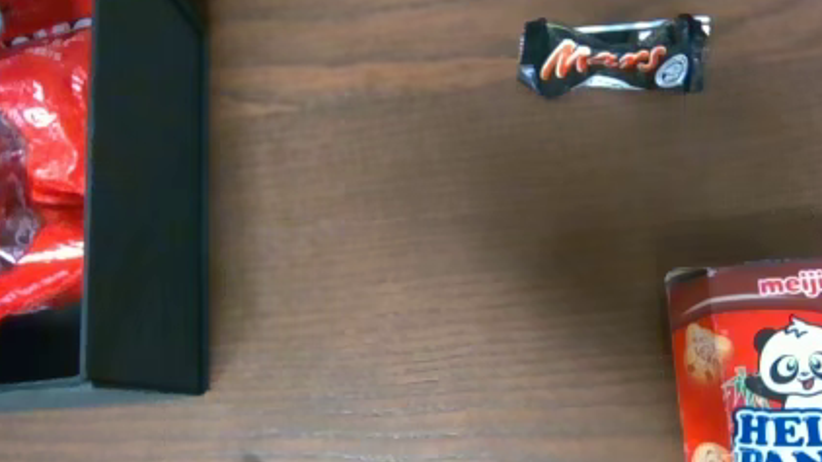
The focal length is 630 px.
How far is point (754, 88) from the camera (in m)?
0.286
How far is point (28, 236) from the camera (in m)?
0.252
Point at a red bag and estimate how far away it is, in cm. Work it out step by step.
Location: (8, 164)
Opposite edges: (1, 318), (13, 51)
Span in pixels = sqrt((13 - 1)^2 + (318 - 51)^2) = 267 px
Physical span: about 10.9 cm
Distance = focal length * physical span / span in pixels = 630 * 10.9 / 267 = 25.7 cm
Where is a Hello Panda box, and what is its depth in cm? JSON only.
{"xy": [784, 396], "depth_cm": 22.0}
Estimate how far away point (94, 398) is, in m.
0.247
